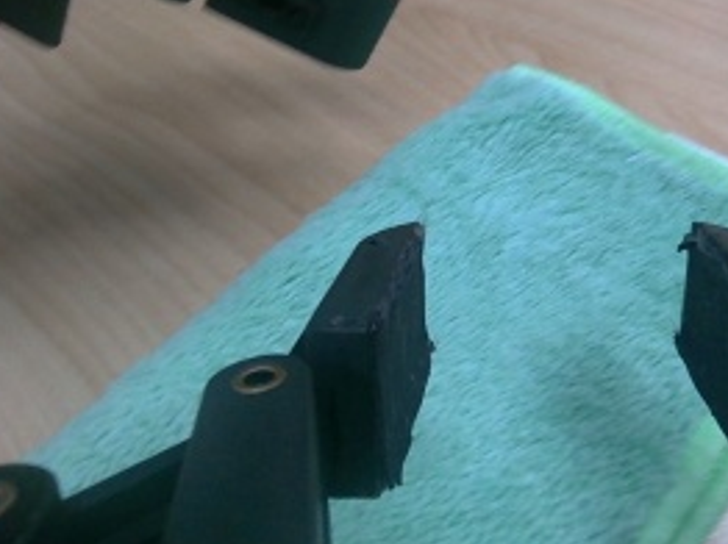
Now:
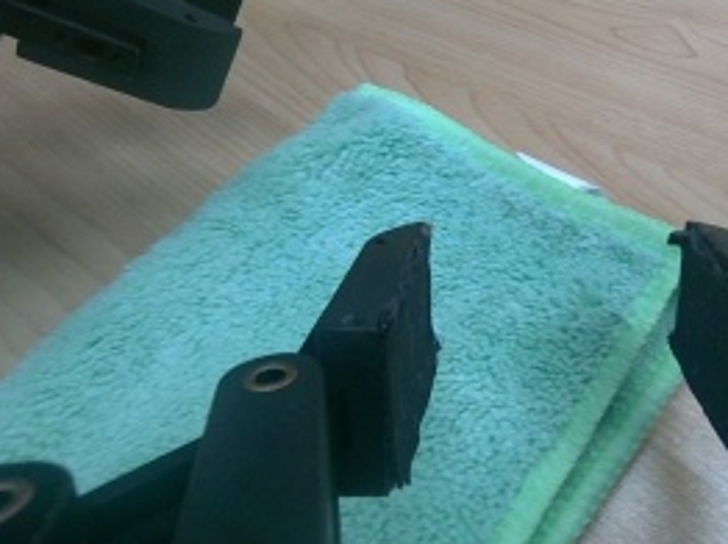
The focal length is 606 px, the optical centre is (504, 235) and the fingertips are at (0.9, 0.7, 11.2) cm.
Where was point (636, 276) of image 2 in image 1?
out of view
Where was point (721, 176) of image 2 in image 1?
out of view
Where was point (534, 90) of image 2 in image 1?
[669, 80]
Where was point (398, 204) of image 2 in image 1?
[558, 174]
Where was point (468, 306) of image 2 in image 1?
[633, 268]
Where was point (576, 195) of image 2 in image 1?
out of view
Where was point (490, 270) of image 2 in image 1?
[652, 237]
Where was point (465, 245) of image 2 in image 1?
[625, 214]
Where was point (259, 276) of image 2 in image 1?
[433, 231]
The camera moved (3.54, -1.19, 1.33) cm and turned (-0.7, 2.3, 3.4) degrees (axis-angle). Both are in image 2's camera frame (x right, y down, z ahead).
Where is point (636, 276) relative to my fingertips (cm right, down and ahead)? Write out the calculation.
Match in image 1: out of view, so can't triangulate
Depth ≈ 12.2 cm
Right of the camera = (x − centre x) × depth ÷ focal length = (636 − 504) × 12.2 ÷ 606 = 2.7 cm
Down from the camera = (y − centre y) × depth ÷ focal length = (276 − 235) × 12.2 ÷ 606 = 0.8 cm
From the fingertips = (right, down, depth) − fingertips = (2.7, 0.8, 12.2) − (0.9, 0.7, 11.2) = (1.8, 0.1, 1.0) cm
Is that point where the fingertips would close? maybe
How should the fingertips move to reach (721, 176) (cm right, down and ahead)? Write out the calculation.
Match in image 1: out of view, so can't triangulate
Depth ≈ 16.8 cm
Right of the camera = (x − centre x) × depth ÷ focal length = (721 − 504) × 16.8 ÷ 606 = 6.0 cm
Down from the camera = (y − centre y) × depth ÷ focal length = (176 − 235) × 16.8 ÷ 606 = -1.6 cm
From the fingertips = (right, down, depth) − fingertips = (6.0, -1.6, 16.8) − (0.9, 0.7, 11.2) = (5.1, -2.3, 5.6) cm
Is that point where the fingertips would close? no
